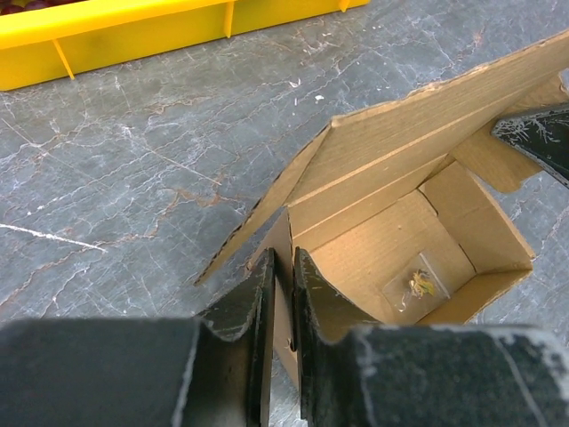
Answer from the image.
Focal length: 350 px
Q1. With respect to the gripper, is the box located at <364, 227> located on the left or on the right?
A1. Right.

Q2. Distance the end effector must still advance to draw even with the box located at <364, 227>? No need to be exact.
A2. 0.09 metres.

